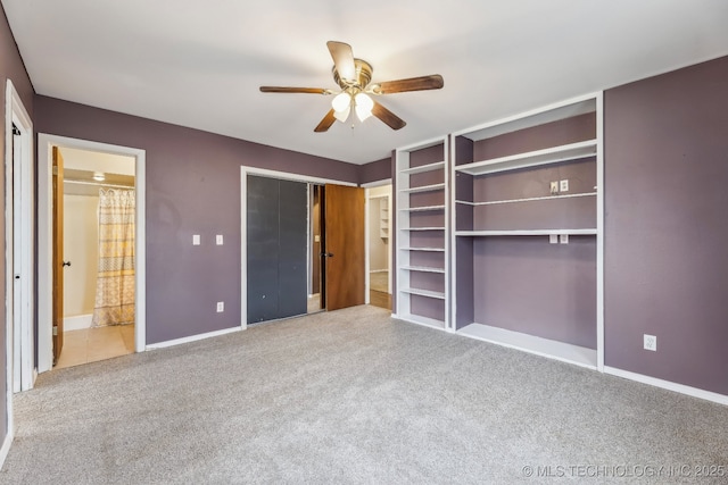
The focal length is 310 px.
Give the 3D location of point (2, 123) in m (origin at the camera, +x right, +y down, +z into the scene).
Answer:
(-2.02, -0.67, 1.73)

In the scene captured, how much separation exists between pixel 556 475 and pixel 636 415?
96 cm

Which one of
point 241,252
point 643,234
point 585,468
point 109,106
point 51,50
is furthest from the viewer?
point 241,252

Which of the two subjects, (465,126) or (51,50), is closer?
(51,50)

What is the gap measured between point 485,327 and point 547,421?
6.17ft

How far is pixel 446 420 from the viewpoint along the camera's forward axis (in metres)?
1.98

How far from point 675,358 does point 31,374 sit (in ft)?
16.1

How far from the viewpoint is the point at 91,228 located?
4188 mm

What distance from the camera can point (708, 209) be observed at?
2.20 metres

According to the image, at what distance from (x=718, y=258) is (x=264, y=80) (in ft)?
11.7

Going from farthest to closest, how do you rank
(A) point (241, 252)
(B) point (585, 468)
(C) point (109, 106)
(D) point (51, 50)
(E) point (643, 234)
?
(A) point (241, 252), (C) point (109, 106), (E) point (643, 234), (D) point (51, 50), (B) point (585, 468)

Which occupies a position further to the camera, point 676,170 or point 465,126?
point 465,126

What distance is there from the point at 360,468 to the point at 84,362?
9.61 ft

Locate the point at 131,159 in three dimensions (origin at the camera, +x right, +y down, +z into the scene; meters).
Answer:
(-3.01, -1.07, 4.02)

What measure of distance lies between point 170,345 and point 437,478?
9.98ft

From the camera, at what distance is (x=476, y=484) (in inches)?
57.9

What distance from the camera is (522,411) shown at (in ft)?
6.81

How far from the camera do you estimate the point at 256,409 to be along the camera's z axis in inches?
83.0

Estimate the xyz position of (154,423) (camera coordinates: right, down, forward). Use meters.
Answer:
(-1.32, 1.14, 1.96)

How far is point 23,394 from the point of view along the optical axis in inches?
90.5

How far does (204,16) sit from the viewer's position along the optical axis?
1.75 meters

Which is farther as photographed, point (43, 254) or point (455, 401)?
point (43, 254)

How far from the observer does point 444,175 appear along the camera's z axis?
13.3ft
